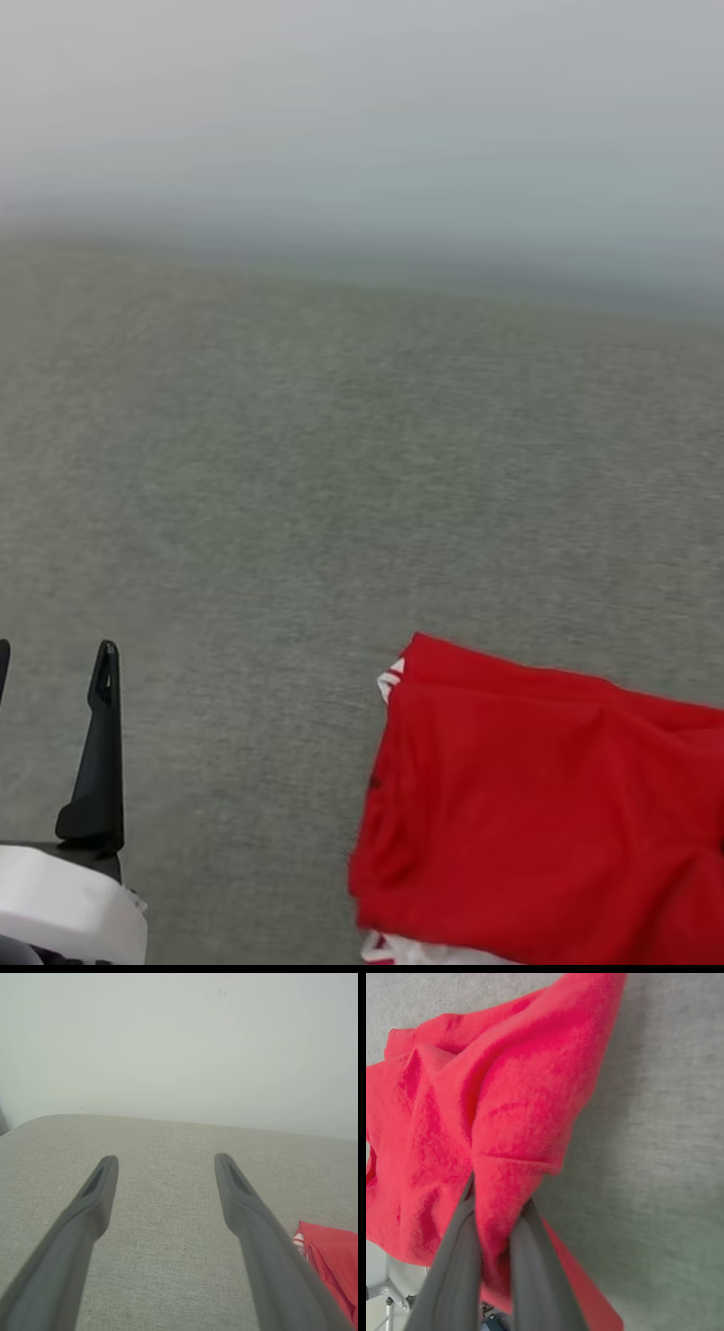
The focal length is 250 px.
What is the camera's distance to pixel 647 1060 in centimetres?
10.0

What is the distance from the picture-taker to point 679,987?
0.305 feet

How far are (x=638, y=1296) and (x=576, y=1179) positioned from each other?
0.055 metres

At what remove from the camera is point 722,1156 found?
9.2 centimetres

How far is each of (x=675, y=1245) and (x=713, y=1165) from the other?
1.30 inches

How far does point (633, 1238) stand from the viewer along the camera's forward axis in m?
0.110

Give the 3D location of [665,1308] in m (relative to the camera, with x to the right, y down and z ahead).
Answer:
(0.047, 0.062, 0.107)

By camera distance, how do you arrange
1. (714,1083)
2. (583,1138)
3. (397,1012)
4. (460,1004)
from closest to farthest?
(714,1083) < (583,1138) < (460,1004) < (397,1012)

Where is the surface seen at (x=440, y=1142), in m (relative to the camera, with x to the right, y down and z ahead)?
(-0.058, -0.006, 0.128)

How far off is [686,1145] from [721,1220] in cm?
2.8

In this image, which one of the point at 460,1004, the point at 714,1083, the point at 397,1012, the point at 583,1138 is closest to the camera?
the point at 714,1083

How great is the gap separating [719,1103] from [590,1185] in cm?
5.4

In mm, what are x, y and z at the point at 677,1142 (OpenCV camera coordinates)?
(46, -3, 98)

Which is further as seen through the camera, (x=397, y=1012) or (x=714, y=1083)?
(x=397, y=1012)

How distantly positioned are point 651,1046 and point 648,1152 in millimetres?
39

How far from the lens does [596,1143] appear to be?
0.371 feet

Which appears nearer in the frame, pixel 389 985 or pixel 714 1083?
pixel 714 1083

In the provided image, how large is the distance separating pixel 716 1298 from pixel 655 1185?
0.145 feet

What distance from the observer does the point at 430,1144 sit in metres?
0.128

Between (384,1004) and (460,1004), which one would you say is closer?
(460,1004)

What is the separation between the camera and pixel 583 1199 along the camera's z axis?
12.0 cm

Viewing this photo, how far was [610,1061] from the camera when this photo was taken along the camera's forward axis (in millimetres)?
107

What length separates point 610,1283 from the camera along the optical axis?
11.8 centimetres
